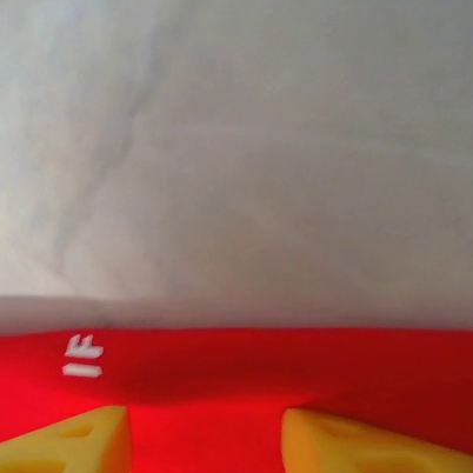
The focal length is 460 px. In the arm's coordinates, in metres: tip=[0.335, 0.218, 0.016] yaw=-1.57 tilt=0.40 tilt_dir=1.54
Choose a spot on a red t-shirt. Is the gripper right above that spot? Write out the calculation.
Red t-shirt: at (360, 372)
Where the gripper would land: (209, 428)
Gap right in the picture ≈ 0.026 m
Gap up in the picture ≈ 0.022 m
Picture right, in the arm's axes = (cos(yaw), sin(yaw)) = (cos(-1.57), sin(-1.57)) = (0.001, -1.000)
Picture up, in the arm's axes = (-sin(yaw), cos(yaw)) = (1.000, 0.001)
Move = gap right × picture right + gap up × picture up = 0.026 × (0.001, -1.000) + 0.022 × (1.000, 0.001) = (0.022, -0.026) m
New position = tip + move = (0.335, 0.218) + (0.022, -0.026) = (0.357, 0.192) m
Length of the move = √(0.022² + (-0.026)²) = 0.034 m
Lined up (within 0.02 m)? 0.034 ≥ 0.02, so no
